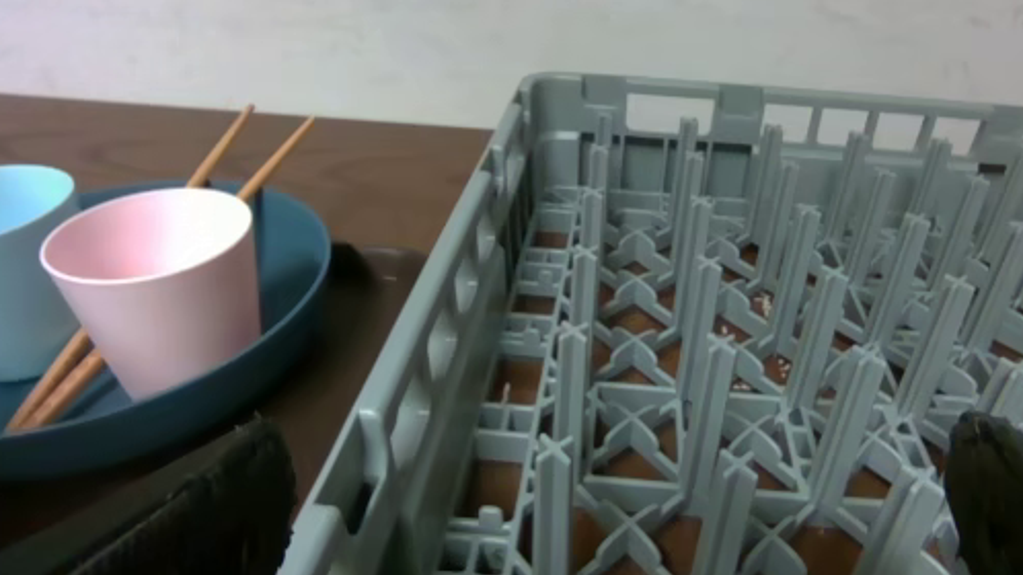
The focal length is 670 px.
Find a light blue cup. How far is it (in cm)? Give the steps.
Pixel: (15, 200)
Edge pixels: (15, 165), (15, 378)
Apparent span = 378 - 165 = 213 px
True span: about 10.1 cm
Depth = focal length * true span / apparent span = 670 * 10.1 / 213 = 31.8 cm
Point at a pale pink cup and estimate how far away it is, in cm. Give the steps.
Pixel: (146, 257)
Edge pixels: (127, 197), (212, 368)
Apparent span = sqrt((212 - 127)^2 + (368 - 197)^2) = 191 px
True span: about 8.8 cm
Depth = focal length * true span / apparent span = 670 * 8.8 / 191 = 30.9 cm
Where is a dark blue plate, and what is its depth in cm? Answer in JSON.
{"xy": [109, 430], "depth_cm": 24.9}
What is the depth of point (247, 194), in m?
0.353
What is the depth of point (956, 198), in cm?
45.3
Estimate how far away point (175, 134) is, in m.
0.570
